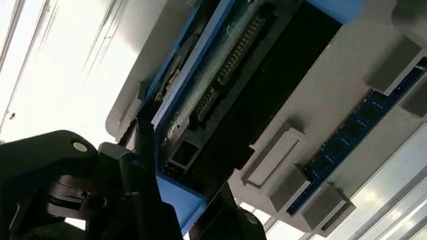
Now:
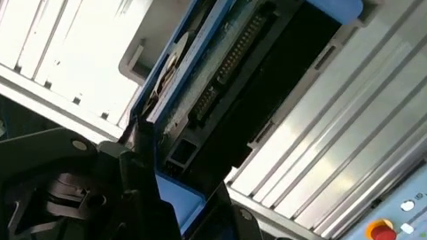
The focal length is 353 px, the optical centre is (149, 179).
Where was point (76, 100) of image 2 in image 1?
hidden
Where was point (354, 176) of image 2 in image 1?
out of view
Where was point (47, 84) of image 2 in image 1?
hidden
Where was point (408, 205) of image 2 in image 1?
out of view
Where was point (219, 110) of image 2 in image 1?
moved
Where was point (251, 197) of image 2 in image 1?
out of view
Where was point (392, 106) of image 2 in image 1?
out of view
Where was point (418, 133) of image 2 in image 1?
out of view
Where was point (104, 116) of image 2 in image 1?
hidden
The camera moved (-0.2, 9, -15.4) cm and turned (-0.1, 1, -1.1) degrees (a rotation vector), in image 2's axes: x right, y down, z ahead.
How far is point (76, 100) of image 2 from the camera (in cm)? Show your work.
In image 1: hidden, so can't triangulate
Estimated depth ≈ 45.3 cm
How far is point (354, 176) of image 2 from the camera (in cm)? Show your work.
In image 1: out of view, so can't triangulate
Estimated depth ≈ 49.5 cm
